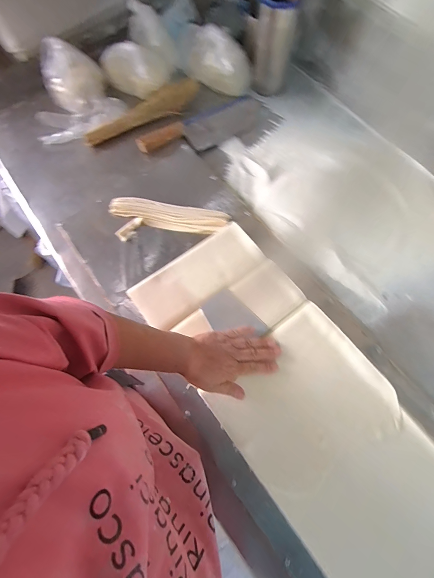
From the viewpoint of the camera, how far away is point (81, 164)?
2.310ft

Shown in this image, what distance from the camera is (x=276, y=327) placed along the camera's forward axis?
517mm

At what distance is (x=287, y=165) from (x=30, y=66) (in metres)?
0.759

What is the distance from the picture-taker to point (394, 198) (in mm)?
645

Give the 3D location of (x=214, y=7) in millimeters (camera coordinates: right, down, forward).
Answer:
(-6, -816, 846)

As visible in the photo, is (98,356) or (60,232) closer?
(98,356)

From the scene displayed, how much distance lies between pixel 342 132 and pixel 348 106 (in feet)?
0.285

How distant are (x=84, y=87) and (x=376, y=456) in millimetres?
1033

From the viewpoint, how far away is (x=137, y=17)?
71.2cm

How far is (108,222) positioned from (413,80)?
721mm

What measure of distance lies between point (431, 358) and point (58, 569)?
634 mm

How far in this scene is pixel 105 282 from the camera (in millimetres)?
595

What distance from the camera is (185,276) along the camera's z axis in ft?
1.809

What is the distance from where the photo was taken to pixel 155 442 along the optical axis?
1.000 ft

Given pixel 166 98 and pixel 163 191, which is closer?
pixel 163 191

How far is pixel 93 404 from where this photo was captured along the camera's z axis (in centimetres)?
23.7

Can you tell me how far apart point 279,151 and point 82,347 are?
0.632 metres

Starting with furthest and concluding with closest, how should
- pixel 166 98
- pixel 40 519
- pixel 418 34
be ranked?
pixel 166 98
pixel 418 34
pixel 40 519

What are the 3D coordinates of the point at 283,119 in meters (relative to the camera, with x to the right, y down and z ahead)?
(0.171, -0.435, 0.749)

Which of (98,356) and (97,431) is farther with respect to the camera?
(98,356)

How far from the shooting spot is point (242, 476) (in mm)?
464

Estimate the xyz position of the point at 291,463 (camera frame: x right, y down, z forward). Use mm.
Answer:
(116, 269, 450)

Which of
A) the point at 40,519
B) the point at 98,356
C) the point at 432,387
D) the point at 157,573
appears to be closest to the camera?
the point at 40,519
